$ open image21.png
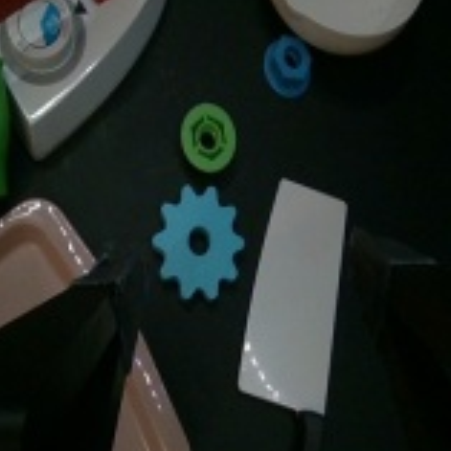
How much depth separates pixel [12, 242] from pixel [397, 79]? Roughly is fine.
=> Around 8 centimeters, I think.
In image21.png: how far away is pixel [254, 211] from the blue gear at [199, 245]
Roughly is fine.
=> They're about 4 centimeters apart.
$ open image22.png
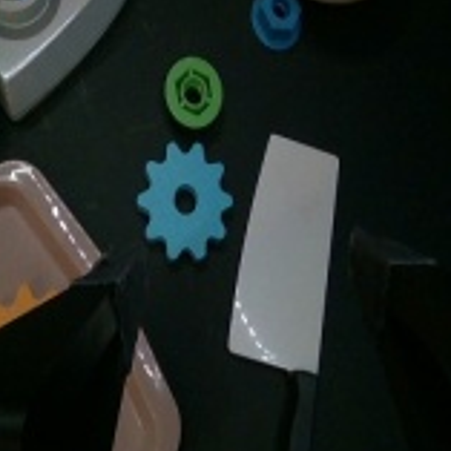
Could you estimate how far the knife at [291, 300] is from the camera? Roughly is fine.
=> Approximately 26 centimeters.
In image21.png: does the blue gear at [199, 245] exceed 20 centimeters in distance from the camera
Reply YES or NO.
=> YES.
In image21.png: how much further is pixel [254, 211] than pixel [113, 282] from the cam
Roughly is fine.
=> Depth difference is 16 centimeters.
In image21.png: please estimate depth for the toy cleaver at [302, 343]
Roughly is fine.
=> It's 26 centimeters away.
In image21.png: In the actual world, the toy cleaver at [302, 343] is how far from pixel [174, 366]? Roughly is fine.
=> It comes to 8 centimeters.
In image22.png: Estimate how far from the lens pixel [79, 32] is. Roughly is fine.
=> Approximately 25 centimeters.
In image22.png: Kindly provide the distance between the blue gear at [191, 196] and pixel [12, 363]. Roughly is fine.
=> I'd say 18 centimeters.
